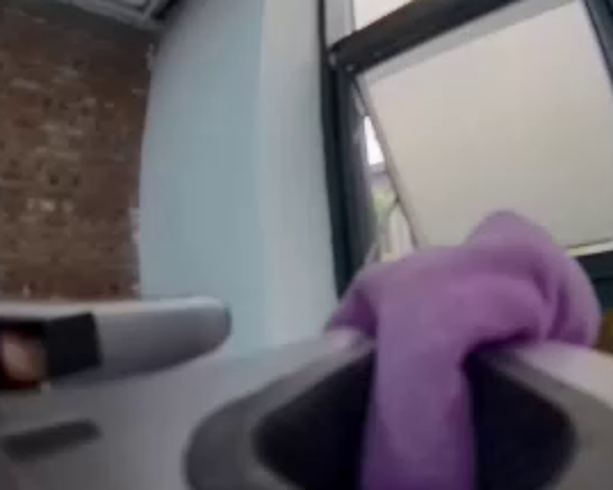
How long would a straight line from pixel [516, 83] to the cloth at [440, 372] be, in inches?
39 inches
Find the distance between the cloth at [440, 372] and the camera. Report lengths in inches.
3 inches
Of pixel [288, 409] and pixel [543, 69], which is a longer way from the camera?
pixel [543, 69]
Need the closer of pixel [609, 185] and pixel [393, 69] to the camera.
pixel [609, 185]
From the camera's viewpoint, is pixel [308, 7] closer in than pixel [516, 83]? Return a boolean.
false
Distance from pixel [393, 69] to pixel [308, 7], in inches?
15 inches
